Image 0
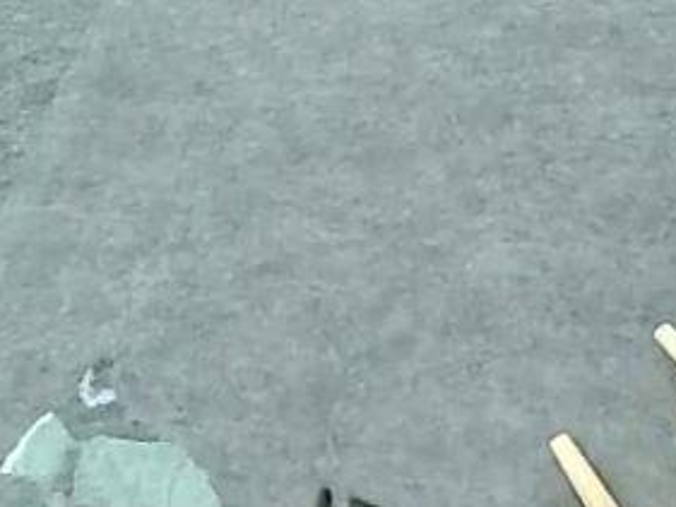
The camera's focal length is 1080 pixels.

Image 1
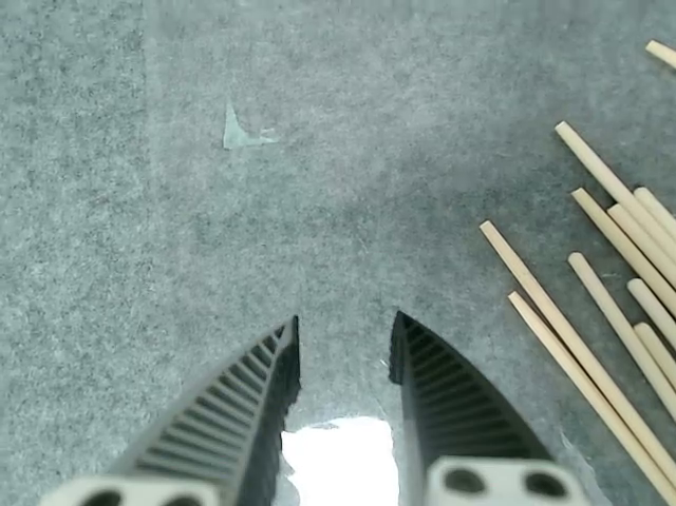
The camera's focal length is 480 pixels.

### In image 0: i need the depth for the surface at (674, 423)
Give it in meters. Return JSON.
{"estimate_m": 0.218}

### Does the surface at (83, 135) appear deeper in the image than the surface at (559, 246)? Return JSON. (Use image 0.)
{"estimate": true}

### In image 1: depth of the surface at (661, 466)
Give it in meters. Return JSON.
{"estimate_m": 0.174}

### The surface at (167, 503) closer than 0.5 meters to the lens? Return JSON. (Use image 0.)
{"estimate": true}

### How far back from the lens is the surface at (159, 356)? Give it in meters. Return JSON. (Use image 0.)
{"estimate_m": 0.256}

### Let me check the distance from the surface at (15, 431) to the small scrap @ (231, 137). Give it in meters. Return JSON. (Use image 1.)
{"estimate_m": 0.188}

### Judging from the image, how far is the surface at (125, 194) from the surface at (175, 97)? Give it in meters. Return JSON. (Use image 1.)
{"estimate_m": 0.054}

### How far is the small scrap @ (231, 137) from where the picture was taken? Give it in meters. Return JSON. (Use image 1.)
{"estimate_m": 0.225}

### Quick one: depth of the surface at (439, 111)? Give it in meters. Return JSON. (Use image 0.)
{"estimate_m": 0.291}

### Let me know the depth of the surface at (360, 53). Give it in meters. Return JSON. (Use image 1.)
{"estimate_m": 0.213}

